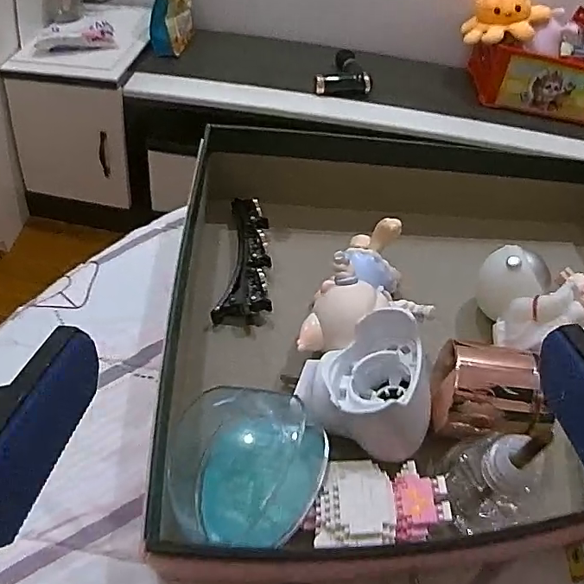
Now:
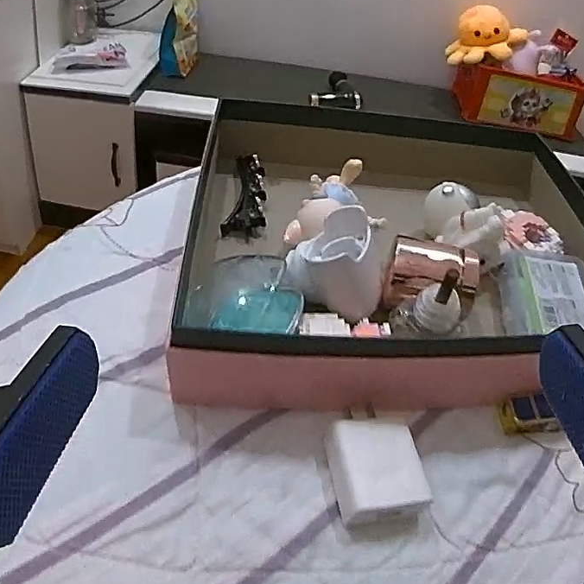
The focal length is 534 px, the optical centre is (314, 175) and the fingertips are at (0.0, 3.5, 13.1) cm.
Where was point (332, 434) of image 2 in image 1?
out of view
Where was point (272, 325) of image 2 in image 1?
[287, 496]
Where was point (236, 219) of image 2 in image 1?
[232, 302]
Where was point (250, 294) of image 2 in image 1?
[253, 430]
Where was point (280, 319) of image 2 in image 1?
[298, 479]
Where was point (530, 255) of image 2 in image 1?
out of view
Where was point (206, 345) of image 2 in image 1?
[199, 555]
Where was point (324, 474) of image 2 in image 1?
out of view
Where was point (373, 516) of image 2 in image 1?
out of view
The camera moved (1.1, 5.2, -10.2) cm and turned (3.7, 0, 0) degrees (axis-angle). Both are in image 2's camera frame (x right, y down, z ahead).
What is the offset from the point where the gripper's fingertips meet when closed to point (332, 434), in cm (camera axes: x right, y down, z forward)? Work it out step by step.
Same point in image 1: out of view, so can't triangulate
Estimated depth ≈ 23.1 cm
Right of the camera ≈ 0.8 cm
Down from the camera ≈ 12.2 cm
Offset = (right, down, depth) − fingertips = (0.8, 12.2, 23.1) − (0.0, 3.5, 13.1) = (0.8, 8.7, 10.0) cm
Would closing now pinch that exact spot? no
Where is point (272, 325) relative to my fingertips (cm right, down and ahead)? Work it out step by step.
Same point in image 1: (287, 496)
Lens distortion: too large to triangulate
Estimated depth ≈ 27.7 cm
Right of the camera ≈ -2.3 cm
Down from the camera ≈ 8.0 cm
Offset = (right, down, depth) − fingertips = (-2.3, 8.0, 27.7) − (0.0, 3.5, 13.1) = (-2.3, 4.5, 14.6) cm
Would closing now pinch that exact spot? no
